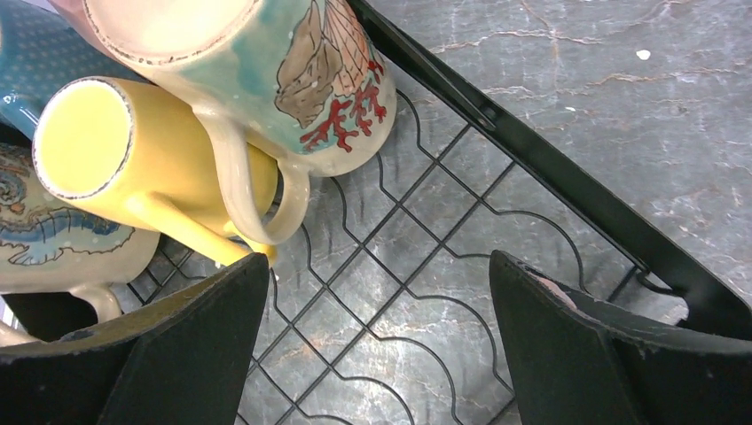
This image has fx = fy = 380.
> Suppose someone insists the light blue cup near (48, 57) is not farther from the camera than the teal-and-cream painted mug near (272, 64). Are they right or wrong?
wrong
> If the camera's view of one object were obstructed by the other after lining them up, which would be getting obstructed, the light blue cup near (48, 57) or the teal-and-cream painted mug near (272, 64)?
the light blue cup
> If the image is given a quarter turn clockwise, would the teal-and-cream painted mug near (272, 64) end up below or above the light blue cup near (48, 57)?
below
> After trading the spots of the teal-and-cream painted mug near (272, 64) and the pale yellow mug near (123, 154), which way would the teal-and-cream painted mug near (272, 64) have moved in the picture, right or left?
left
